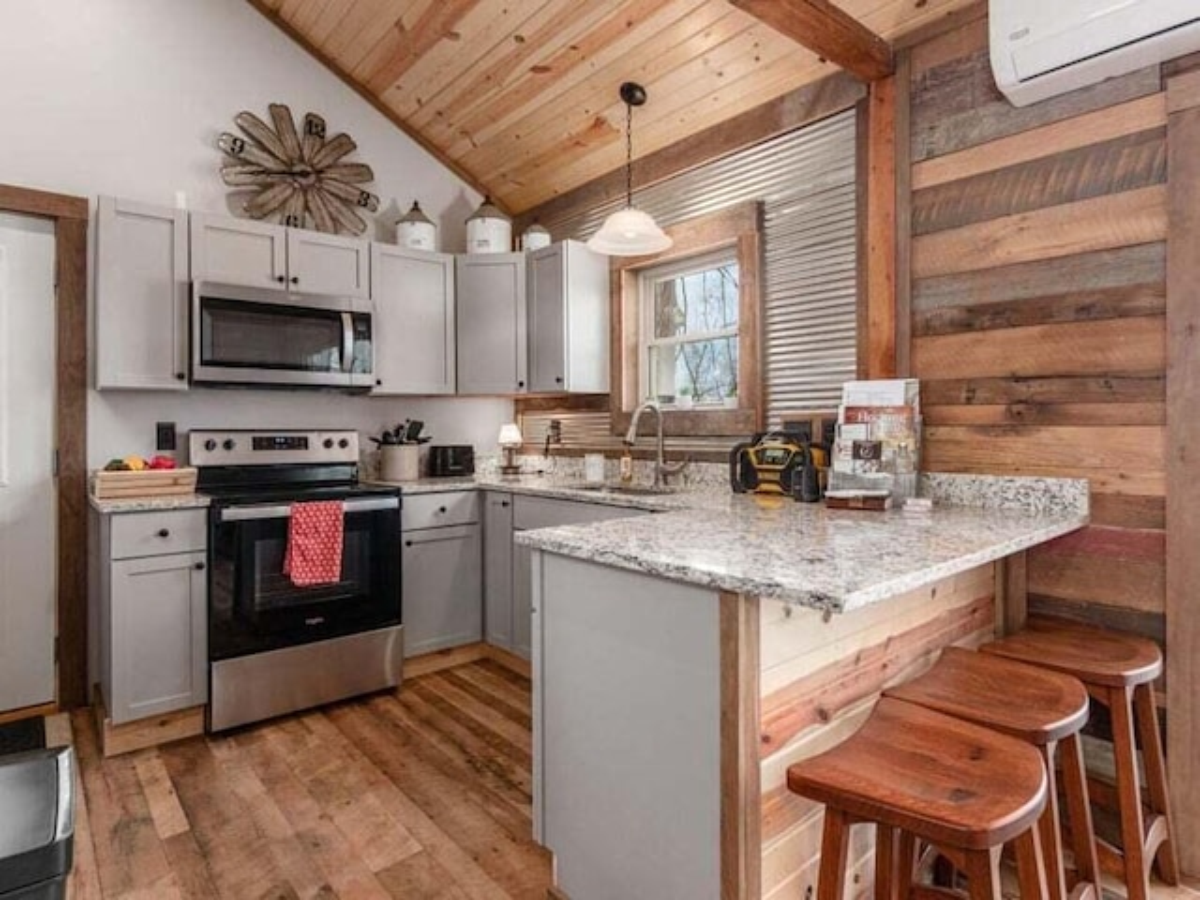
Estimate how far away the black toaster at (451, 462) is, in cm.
396.1
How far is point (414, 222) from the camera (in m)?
3.715
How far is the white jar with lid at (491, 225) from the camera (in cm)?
382.6
